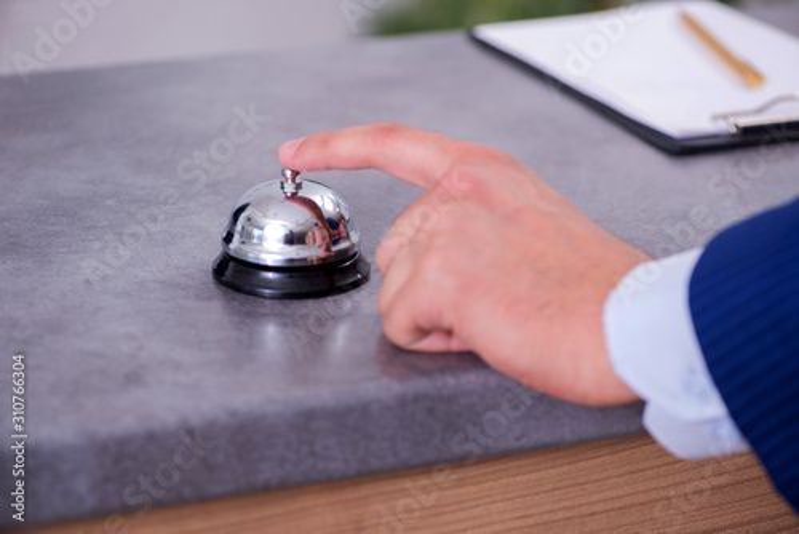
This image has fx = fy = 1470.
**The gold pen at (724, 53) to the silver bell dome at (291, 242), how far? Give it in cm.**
Approx. 56.3 cm.

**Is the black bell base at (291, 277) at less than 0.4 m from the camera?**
No.

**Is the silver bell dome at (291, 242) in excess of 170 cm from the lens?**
No.

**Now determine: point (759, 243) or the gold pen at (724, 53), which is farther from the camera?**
The gold pen at (724, 53).

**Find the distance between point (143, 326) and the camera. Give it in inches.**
Approx. 29.8 in.

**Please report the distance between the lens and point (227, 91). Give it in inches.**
Approx. 46.3 in.

